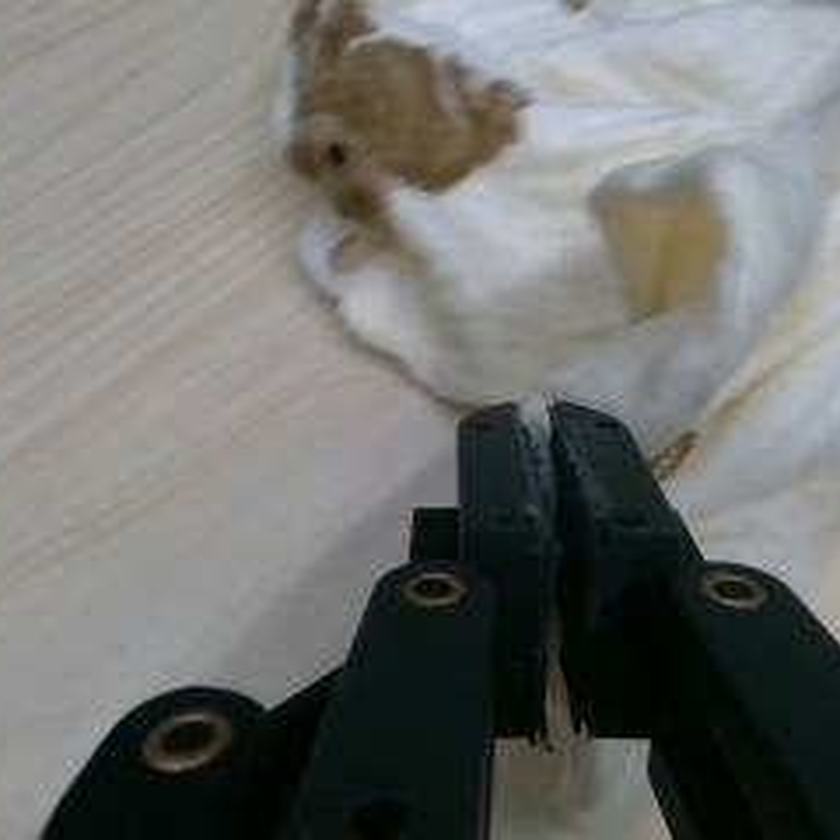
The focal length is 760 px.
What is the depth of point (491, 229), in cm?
16.9
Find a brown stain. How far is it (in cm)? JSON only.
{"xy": [404, 120], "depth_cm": 17.1}
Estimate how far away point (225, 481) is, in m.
0.156
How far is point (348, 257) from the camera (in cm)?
17.8
